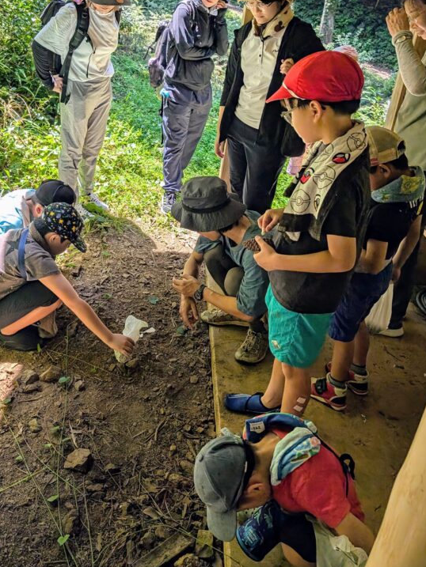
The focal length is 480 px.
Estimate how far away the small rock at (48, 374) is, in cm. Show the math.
Edges: (39, 375), (60, 375)
Actual span ≈ 12.9 cm
Span in the image = 60 - 39 = 21 px
Depth = focal length × actual span / span in the image = 480 × 12.9 / 21 = 294.9 cm
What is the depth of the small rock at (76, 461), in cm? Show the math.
Edges: (64, 461), (92, 461)
Actual span ≈ 14.2 cm
Span in the image = 92 - 64 = 28 px
Depth = focal length × actual span / span in the image = 480 × 14.2 / 28 = 243.4 cm
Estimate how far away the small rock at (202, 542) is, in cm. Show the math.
Edges: (204, 529), (204, 559)
Actual span ≈ 13.6 cm
Span in the image = 559 - 529 = 30 px
Depth = focal length × actual span / span in the image = 480 × 13.6 / 30 = 217.6 cm
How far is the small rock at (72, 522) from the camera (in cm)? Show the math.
Edges: (75, 509), (69, 535)
Actual span ≈ 12.5 cm
Span in the image = √((75 - 69)² + (535 - 509)²) = 27 px
Depth = focal length × actual span / span in the image = 480 × 12.5 / 27 = 222.2 cm
